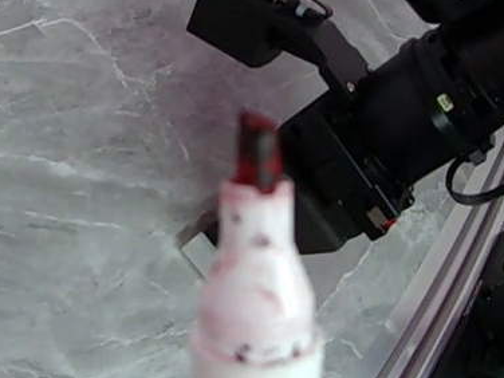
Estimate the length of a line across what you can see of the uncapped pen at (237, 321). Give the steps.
Physical size ≈ 1.2 cm
Opposite edges: (196, 321), (315, 321)
Apparent size = 315 − 196 = 119 px
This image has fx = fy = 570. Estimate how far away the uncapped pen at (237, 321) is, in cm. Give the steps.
Distance from the camera = focal length × physical size / apparent size = 570 × 1.2 / 119 = 5.7 cm
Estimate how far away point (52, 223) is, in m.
0.273
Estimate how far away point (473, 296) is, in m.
0.414
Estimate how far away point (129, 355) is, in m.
0.261
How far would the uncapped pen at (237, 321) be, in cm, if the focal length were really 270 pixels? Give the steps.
Distance from the camera = focal length × physical size / apparent size = 270 × 1.2 / 119 = 2.7 cm
